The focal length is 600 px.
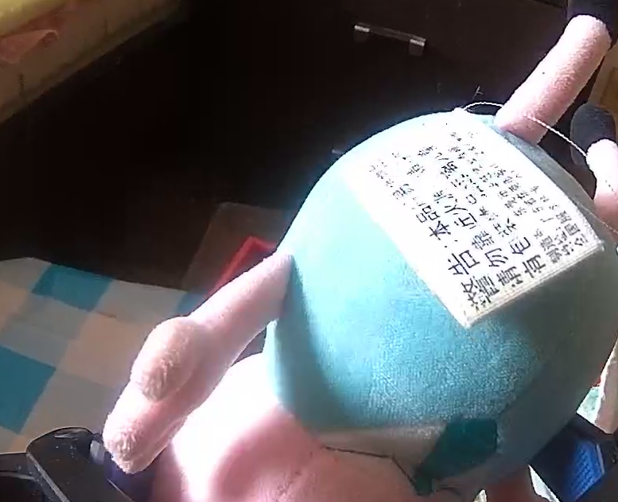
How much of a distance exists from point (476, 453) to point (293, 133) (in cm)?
75.0

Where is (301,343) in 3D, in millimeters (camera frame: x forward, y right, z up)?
(90, -1, -14)

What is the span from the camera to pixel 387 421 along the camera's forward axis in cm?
8.5

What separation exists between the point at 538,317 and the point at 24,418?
32.9cm

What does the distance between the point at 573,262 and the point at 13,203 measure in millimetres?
520

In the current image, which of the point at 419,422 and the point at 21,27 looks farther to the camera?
the point at 21,27

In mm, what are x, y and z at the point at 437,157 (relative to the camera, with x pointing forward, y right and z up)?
(84, 18, 14)

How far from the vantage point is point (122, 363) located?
36.5 centimetres

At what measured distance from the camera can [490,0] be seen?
63.2 centimetres

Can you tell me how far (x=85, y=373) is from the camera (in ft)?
1.161

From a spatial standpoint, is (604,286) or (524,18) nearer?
(604,286)

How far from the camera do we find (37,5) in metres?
0.431

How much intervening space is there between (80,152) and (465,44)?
0.458 m

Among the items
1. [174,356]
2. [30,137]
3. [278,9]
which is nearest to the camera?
[174,356]

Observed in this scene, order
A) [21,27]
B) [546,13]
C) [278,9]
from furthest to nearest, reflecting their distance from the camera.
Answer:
[278,9] > [546,13] > [21,27]

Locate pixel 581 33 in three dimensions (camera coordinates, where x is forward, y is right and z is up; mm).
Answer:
(102, 52, 43)

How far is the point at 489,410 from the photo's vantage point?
0.266ft

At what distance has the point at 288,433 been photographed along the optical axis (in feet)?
0.300

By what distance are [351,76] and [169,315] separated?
452 millimetres

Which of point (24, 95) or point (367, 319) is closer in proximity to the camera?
point (367, 319)

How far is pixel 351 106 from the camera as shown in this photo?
762mm

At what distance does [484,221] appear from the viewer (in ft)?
0.251

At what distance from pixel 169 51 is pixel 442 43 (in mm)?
344
